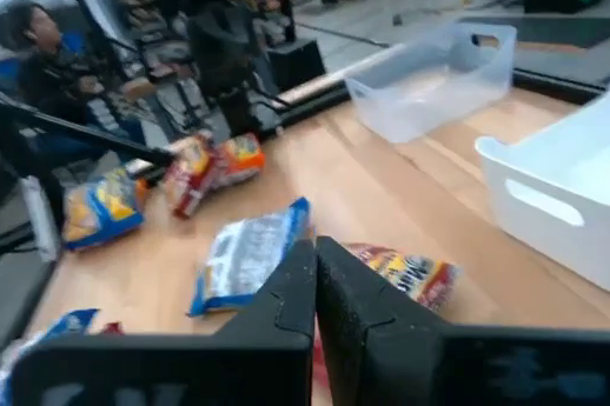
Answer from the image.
Operator: In the wrist camera's image, what's the vertical gap between the red-yellow packet at (420,275) and the gripper's pointing direction? Roughly is fine.
Robot: 10 centimetres down
Operator: How much left-right adjustment before the fingers are lined up with the red-yellow packet at (420,275)? Roughly is fine.
Robot: 9 centimetres right
Operator: How deep is the red-yellow packet at (420,275) relative to the fingertips, in the gripper's pointing direction? Roughly is fine.
Robot: 14 centimetres
